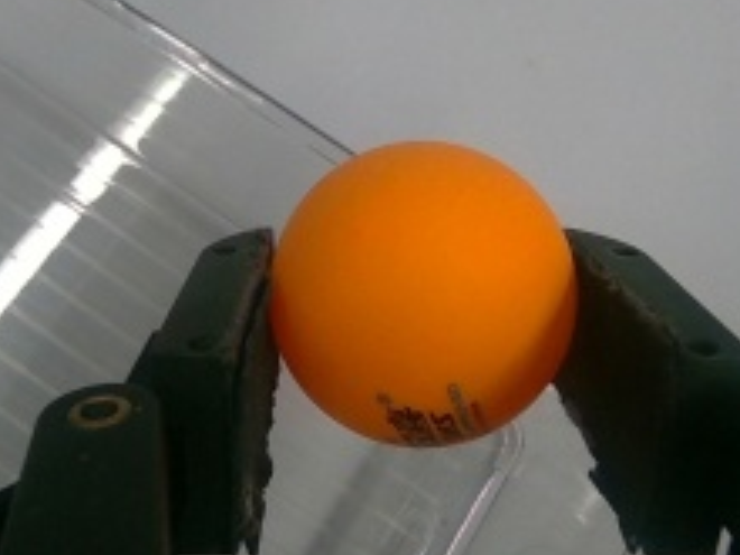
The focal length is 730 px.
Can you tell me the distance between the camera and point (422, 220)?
0.240 ft

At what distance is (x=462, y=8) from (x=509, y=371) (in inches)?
7.01

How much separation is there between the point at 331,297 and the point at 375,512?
13.3 centimetres

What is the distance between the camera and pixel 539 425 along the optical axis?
20.4cm

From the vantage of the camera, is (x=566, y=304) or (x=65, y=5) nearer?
(x=566, y=304)

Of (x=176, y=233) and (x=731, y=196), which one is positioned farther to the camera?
(x=731, y=196)

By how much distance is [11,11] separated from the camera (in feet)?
0.67

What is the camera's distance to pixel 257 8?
0.704ft

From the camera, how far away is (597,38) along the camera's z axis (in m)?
0.23

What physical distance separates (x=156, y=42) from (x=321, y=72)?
49mm

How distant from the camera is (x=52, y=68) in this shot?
202 millimetres

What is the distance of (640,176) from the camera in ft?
0.73

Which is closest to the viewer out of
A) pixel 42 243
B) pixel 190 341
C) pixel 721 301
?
pixel 190 341

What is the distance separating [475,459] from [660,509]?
12.9 cm

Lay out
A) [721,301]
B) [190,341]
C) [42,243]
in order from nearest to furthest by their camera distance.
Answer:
[190,341]
[42,243]
[721,301]

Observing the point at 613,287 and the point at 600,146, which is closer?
the point at 613,287

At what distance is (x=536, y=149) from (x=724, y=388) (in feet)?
0.52

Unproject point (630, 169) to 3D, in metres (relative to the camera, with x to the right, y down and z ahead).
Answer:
(0.079, -0.033, 0.223)

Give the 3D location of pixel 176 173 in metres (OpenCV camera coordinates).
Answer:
(-0.054, -0.029, 0.201)

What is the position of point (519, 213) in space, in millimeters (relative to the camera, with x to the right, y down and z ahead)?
(16, -7, 77)

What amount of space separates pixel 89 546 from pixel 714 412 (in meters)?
0.06

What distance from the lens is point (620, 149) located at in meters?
0.22

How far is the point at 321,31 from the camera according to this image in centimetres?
21.6
